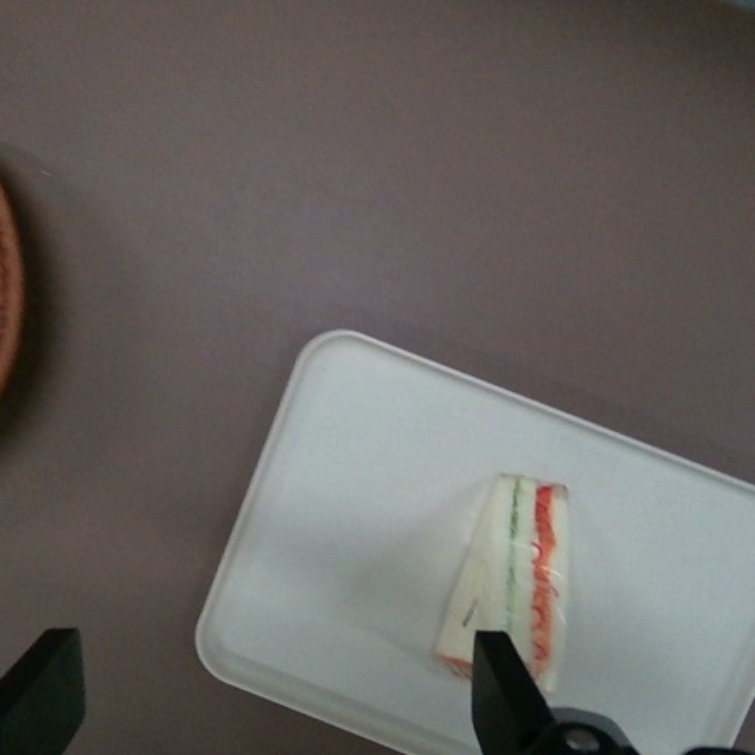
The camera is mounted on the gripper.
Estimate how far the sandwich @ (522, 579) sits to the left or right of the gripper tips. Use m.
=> With respect to the gripper tips, the lateral displacement of the sandwich @ (522, 579) is 0.145 m right.
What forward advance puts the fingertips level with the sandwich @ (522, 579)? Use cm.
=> Moving straight along its axis, the tool tip reaches the level of the sandwich @ (522, 579) after 28.5 cm.
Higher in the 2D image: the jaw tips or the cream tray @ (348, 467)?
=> In the 2D image, the cream tray @ (348, 467) appears higher than the jaw tips.
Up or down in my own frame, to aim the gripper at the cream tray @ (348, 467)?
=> For pointing at the cream tray @ (348, 467), the required vertical shift in the tool frame is down.
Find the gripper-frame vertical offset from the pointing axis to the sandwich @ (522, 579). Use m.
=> The gripper's vertical error to the sandwich @ (522, 579), expressed in its own frame, is 0.104 m down.
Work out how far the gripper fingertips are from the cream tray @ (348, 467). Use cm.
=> Straight-line range from the fingertips to the cream tray @ (348, 467): 31.0 cm.
